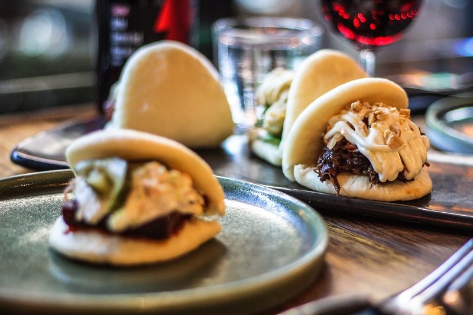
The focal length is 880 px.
### Give me the longest visible dimension of the white mayonnaise drizzle. Answer in a sentence.
It's about 6.1 cm long.

### Would you mind estimating how wide the bao bun near (141, 246) is? Tell me briefly.
Around 9.0 cm across.

### Set the gripper width for the bao bun with cucumber near (135, 200): how wide is it? Tell me briefly.
Maybe 8.2 cm.

